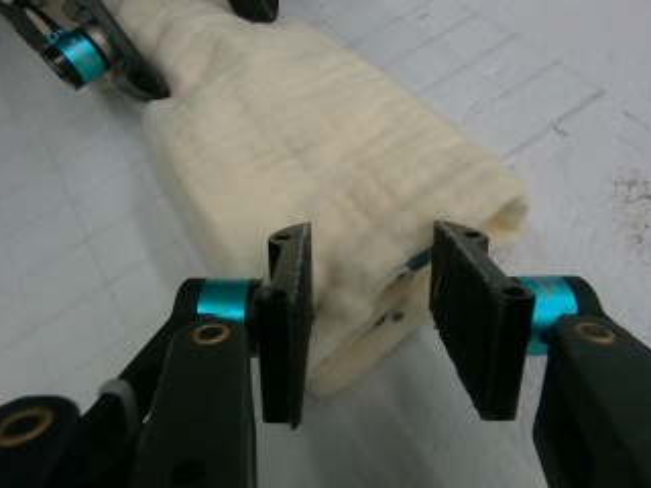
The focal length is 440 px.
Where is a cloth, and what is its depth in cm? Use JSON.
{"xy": [293, 141], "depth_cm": 12.1}
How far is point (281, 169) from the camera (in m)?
0.12
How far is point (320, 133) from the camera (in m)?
0.12
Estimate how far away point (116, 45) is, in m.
0.14
